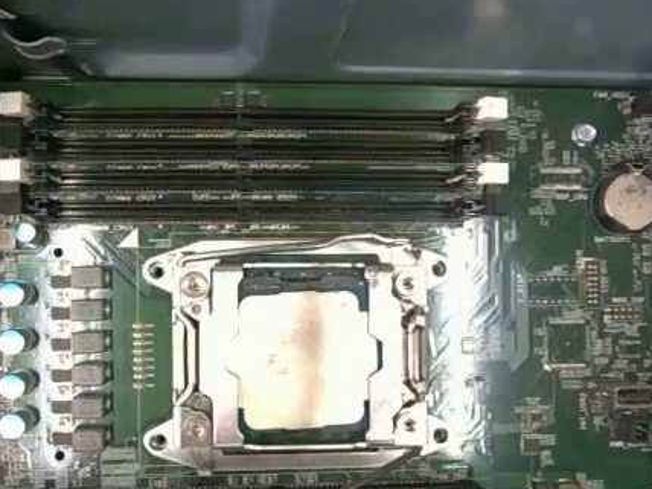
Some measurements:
Q1. Depth estimate for the cpu at column 302, row 358, please.
A1. 0.193 m or so.

Q2. What's the z-distance of the metal-framed socket at column 188, row 354 from the camera?
A2. Estimated at 0.190 m.

Q3. What depth would a depth sensor at the camera report for the point at column 640, row 387?
A3. The camera is 0.204 m from the point at column 640, row 387.

Q4. Compute the depth of the green motherboard at column 572, row 377 in camera coordinates.
A4. I'd say 0.216 m.

Q5. In this photo, does the point at column 19, row 326 lie less than 0.081 m from the point the shot was taken from? Reply YES or NO.
A5. NO.

